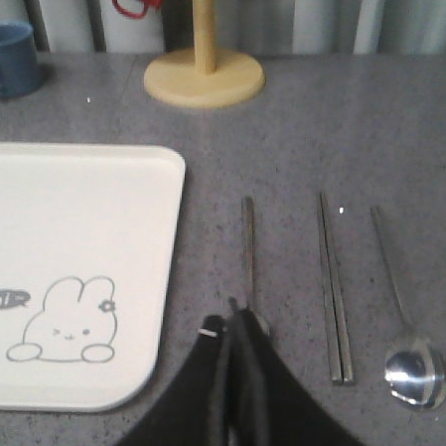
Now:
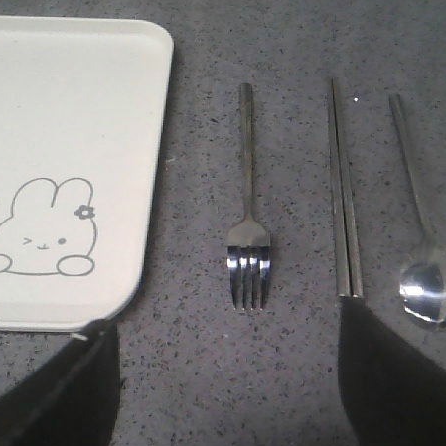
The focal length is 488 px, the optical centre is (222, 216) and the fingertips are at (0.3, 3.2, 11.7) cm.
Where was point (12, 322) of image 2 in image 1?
[40, 403]
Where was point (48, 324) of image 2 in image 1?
[72, 405]
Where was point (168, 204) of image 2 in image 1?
[179, 299]
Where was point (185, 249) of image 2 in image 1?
[194, 339]
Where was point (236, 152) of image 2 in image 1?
[239, 254]
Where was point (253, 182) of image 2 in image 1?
[254, 280]
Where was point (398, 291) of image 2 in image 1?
[385, 376]
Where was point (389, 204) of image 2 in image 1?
[374, 298]
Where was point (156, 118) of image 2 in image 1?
[170, 228]
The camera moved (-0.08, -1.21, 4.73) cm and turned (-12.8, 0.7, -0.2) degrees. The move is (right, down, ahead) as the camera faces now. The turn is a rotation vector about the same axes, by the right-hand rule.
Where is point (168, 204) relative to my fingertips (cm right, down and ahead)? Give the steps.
Match in image 1: (179, 299)
Lens distortion: small
Without the rotation = (179, 299) rotated by (12.8, -0.7, 0.2) degrees = (173, 189)
Disparity in y = 189 - 204 = -15 px
Pixels from centre = 189 - 216 = -27 px
Depth = (focal length · move down - pixels from centre · move ahead) / disparity = (488 · (-1.21) - (-27) · 4.73) / (-15) = (-590.48 - (-127.71)) / (-15) = -462.77 / (-15) = 30.9 cm
Right of the camera = (x - centre x) · depth / focal length = (168 - 222) · 30.9 / 488 = -3.4 cm
Down from the camera = (y - centre y) · depth / focal length = (204 - 216) · 30.9 / 488 = -0.8 cm
From the fingertips = (right, down, depth) - fingertips = (-3.4, -0.8, 30.9) - (0.3, 3.2, 11.7) = (-3.7, -4.0, 19.2) cm
If I closed now, would that point be between the fingertips? no
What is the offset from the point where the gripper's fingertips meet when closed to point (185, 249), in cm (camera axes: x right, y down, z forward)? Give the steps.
Match in image 1: (194, 339)
Lens distortion: small
Without the rotation = (194, 339) rotated by (12.8, -0.7, 0.2) degrees = (189, 227)
Disparity in y = 227 - 249 = -22 px
Pixels from centre = 227 - 216 = 11 px
Depth = (focal length · move down - pixels from centre · move ahead) / disparity = (488 · (-1.21) - 11 · 4.73) / (-22) = (-590.48 - 52.03) / (-22) = -642.51 / (-22) = 29.2 cm
Right of the camera = (x - centre x) · depth / focal length = (185 - 222) · 29.2 / 488 = -2.2 cm
Down from the camera = (y - centre y) · depth / focal length = (249 - 216) · 29.2 / 488 = 2.0 cm
From the fingertips = (right, down, depth) - fingertips = (-2.2, 2.0, 29.2) - (0.3, 3.2, 11.7) = (-2.5, -1.2, 17.5) cm
If I closed now, would that point be between the fingertips? no
